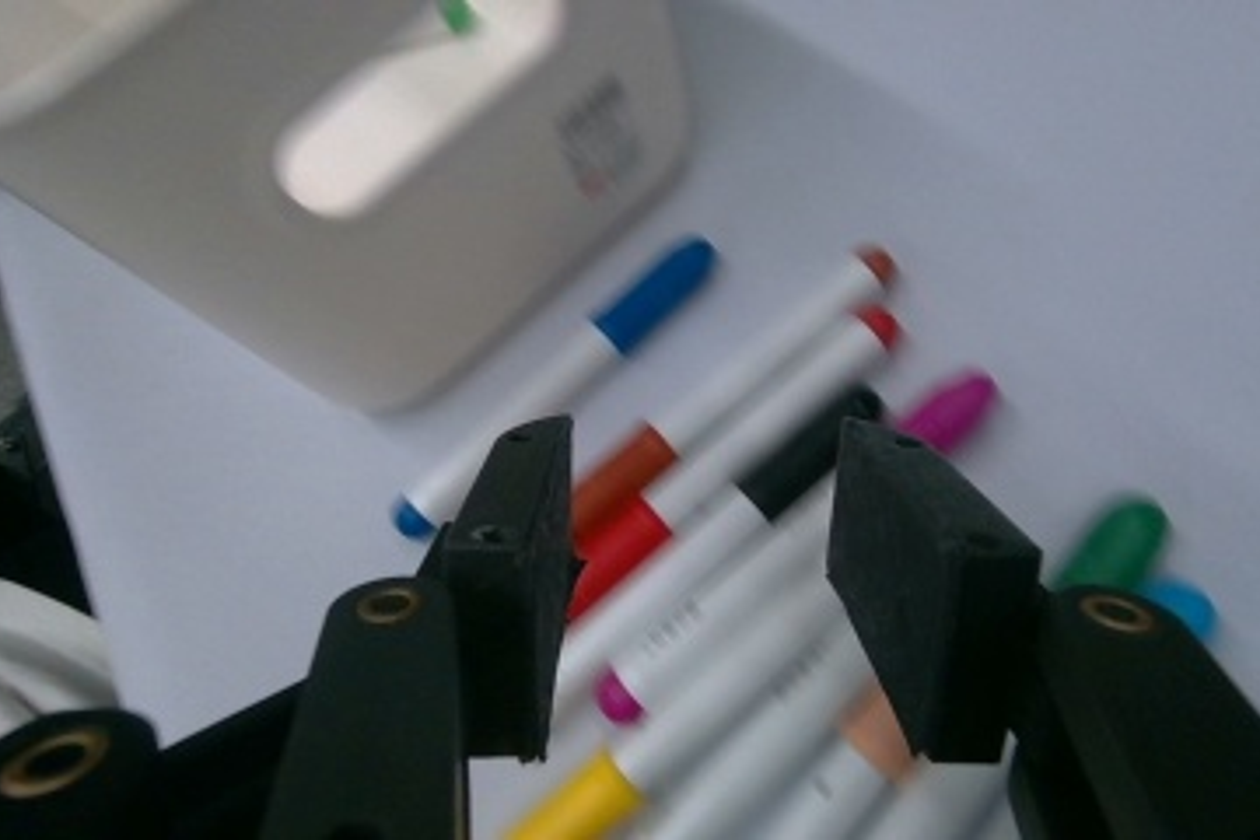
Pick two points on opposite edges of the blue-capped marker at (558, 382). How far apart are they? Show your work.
True size ≈ 13.5 cm
Opposite edges: (399, 529), (708, 245)
Size in pixels = √((708 − 399)² + (529 − 245)²) = 420 px
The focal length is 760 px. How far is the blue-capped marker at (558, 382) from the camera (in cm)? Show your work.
Distance = focal length × true size ÷ size in pixels = 760 × 13.5 ÷ 420 = 24.4 cm
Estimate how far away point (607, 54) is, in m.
0.214
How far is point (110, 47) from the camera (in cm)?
13.9
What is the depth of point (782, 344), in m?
0.228
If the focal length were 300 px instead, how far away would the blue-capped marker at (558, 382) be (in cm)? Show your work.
Distance = focal length × true size ÷ size in pixels = 300 × 13.5 ÷ 420 = 9.6 cm
